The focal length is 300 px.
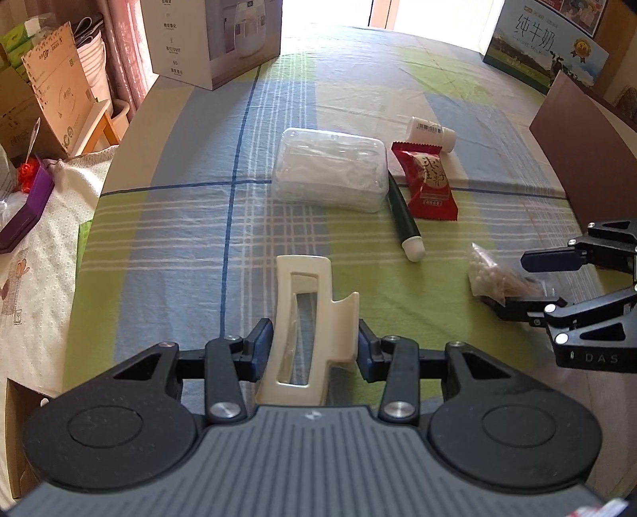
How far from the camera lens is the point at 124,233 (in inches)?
7.66

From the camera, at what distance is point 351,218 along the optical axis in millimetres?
217

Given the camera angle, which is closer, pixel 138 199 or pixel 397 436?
pixel 397 436

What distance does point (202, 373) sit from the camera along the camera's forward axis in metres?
0.093

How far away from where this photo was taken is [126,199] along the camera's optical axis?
0.210 meters

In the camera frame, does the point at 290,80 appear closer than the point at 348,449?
No

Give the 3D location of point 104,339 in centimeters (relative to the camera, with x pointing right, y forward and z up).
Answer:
(-13.6, 15.3, -5.6)

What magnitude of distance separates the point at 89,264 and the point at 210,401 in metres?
0.186

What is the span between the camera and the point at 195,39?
0.781ft

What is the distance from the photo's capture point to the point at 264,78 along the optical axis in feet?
1.022

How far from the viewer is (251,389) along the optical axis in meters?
0.146

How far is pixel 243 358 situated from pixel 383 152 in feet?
0.609

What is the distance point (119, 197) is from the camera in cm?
21.0

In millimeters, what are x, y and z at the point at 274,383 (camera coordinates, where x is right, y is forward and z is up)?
(-17, 123, -58)

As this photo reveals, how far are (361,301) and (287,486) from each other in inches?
5.91

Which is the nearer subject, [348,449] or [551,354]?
[348,449]

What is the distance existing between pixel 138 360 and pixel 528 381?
116 millimetres

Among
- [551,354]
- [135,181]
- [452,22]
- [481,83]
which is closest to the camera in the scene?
[551,354]

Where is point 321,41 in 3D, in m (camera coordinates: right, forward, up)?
(0.015, 0.389, 0.339)

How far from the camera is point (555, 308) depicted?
0.126m

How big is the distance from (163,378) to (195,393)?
8.7 centimetres

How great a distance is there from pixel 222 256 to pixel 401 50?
0.464 metres

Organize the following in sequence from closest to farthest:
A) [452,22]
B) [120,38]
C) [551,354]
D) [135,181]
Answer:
[551,354], [135,181], [120,38], [452,22]
